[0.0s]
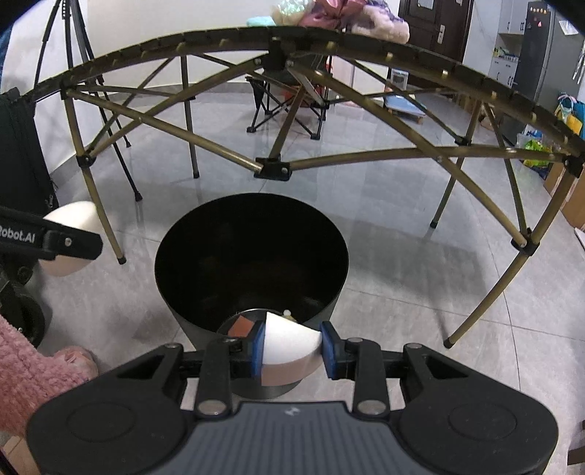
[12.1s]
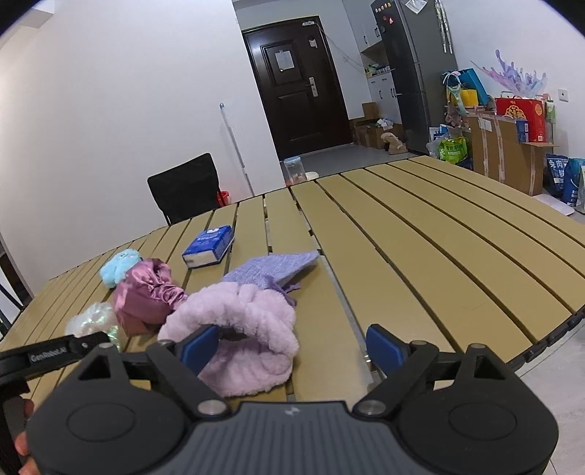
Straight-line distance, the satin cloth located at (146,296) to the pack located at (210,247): 136 mm.
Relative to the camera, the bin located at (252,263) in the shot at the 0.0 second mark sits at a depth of 456 mm.
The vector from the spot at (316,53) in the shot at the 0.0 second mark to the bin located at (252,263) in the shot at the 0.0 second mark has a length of 335 mm.
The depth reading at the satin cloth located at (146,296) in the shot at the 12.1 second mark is 230 mm.
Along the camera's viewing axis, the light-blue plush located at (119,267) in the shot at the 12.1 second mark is 400 mm out.
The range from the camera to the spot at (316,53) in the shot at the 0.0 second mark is 216 mm.
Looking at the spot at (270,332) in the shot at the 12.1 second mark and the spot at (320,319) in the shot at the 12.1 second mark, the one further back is the spot at (320,319) in the shot at the 12.1 second mark.
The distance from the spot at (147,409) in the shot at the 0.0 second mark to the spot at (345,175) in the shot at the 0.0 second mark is 1000 mm.
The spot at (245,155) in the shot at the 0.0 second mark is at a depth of 1019 mm.
